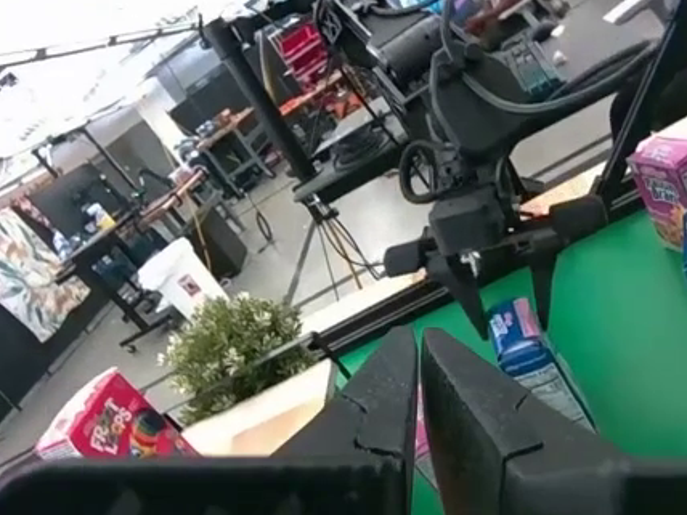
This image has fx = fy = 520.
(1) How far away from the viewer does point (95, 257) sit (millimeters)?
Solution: approx. 3988 millimeters
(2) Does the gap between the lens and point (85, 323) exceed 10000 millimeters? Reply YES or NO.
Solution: NO
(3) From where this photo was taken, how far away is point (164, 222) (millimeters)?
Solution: approx. 4242 millimeters
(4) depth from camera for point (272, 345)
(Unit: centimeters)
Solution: approx. 55 centimeters
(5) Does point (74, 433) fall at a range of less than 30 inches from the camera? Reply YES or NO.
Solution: YES
